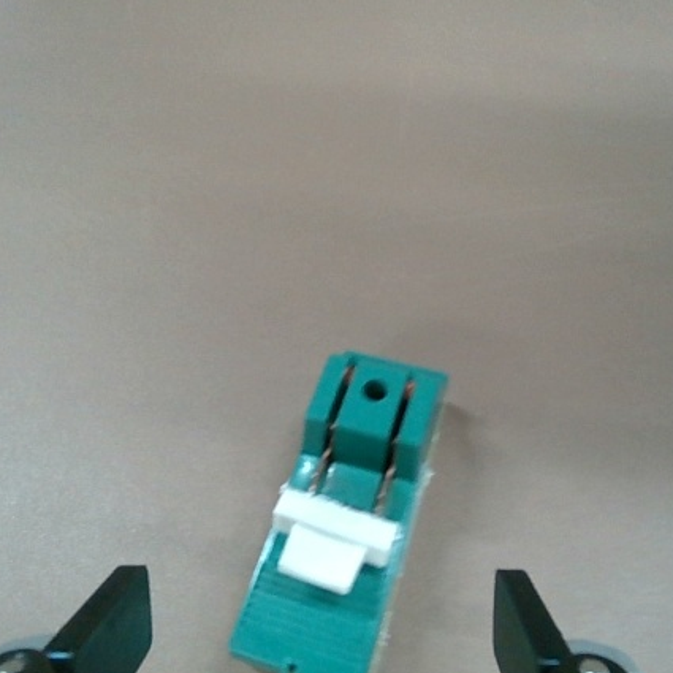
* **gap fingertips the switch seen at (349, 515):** 3.2cm
